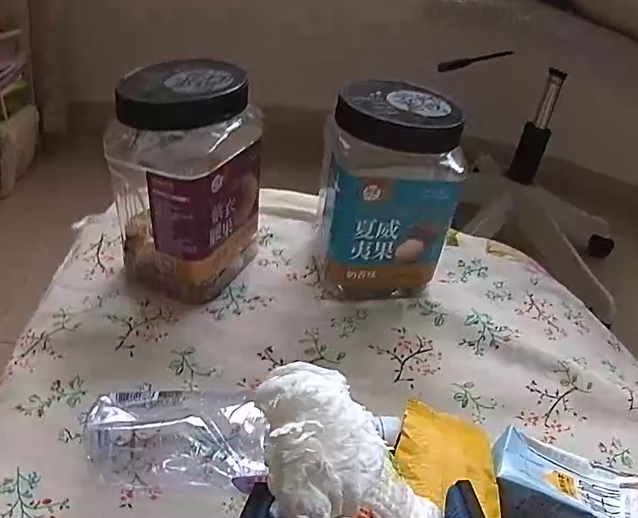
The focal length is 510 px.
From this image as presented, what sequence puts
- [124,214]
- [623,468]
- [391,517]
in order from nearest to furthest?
[391,517] < [623,468] < [124,214]

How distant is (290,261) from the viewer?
0.445m

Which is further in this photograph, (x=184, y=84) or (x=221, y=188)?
(x=221, y=188)

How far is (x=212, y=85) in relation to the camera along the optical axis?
325 mm

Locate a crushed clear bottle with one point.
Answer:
(174, 432)

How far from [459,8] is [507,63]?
689 millimetres

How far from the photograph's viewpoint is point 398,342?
37.7cm

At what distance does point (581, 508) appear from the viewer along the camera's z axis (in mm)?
241

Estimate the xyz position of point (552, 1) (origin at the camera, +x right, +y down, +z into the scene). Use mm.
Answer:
(275, -341, 538)

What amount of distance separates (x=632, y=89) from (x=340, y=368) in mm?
513

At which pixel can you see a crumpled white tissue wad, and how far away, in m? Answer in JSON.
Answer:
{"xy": [325, 436], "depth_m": 0.105}

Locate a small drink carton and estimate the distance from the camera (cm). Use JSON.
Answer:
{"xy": [571, 491], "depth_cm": 25.6}

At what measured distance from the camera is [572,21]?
20.44 inches

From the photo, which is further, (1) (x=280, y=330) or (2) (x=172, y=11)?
(2) (x=172, y=11)

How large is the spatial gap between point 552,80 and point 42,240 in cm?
96.3

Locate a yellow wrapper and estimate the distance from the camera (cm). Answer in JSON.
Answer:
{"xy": [444, 447], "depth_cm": 26.0}

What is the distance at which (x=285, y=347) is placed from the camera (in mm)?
363

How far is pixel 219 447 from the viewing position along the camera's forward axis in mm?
286

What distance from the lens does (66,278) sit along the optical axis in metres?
0.405

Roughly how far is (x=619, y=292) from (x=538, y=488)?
0.869 m

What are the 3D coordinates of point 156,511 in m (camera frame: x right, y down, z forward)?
(-0.096, 0.138, 0.254)
